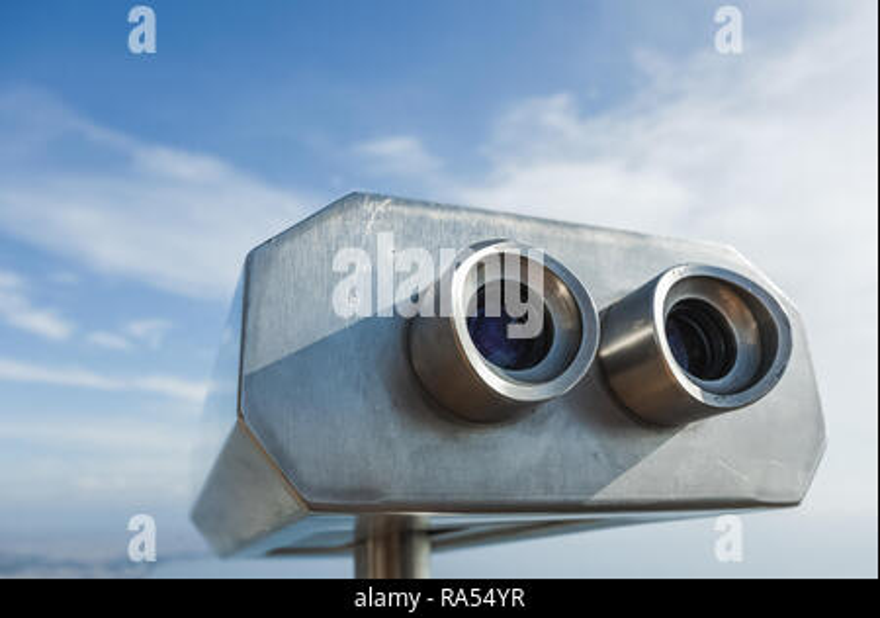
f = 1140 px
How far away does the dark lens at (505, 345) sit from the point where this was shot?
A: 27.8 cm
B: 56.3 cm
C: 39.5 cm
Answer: C: 39.5 cm
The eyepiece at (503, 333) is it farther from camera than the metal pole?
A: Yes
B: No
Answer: B: No
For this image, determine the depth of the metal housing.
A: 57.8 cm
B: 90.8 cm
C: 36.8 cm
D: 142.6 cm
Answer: C: 36.8 cm
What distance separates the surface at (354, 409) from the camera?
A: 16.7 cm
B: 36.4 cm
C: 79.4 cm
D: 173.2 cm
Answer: B: 36.4 cm
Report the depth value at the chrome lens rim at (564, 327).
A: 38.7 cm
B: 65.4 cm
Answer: A: 38.7 cm
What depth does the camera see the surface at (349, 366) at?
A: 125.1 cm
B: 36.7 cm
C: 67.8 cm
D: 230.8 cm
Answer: B: 36.7 cm
